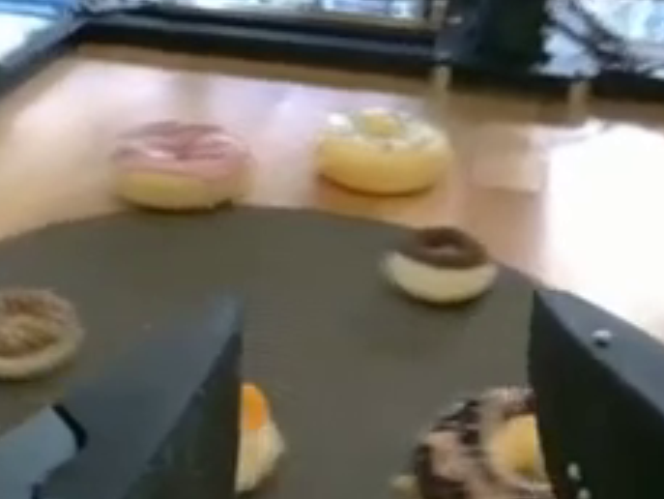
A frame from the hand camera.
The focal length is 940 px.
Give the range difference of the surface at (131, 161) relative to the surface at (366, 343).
Just about 9.8 centimeters.

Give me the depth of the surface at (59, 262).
It's 48.1 centimeters away.

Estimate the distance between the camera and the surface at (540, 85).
Around 74.7 centimeters.

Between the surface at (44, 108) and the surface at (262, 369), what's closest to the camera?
The surface at (262, 369) sits closer.

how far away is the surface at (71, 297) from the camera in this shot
Its depth is about 45.4 centimeters.

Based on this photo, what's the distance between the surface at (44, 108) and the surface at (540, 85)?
38.5 centimeters

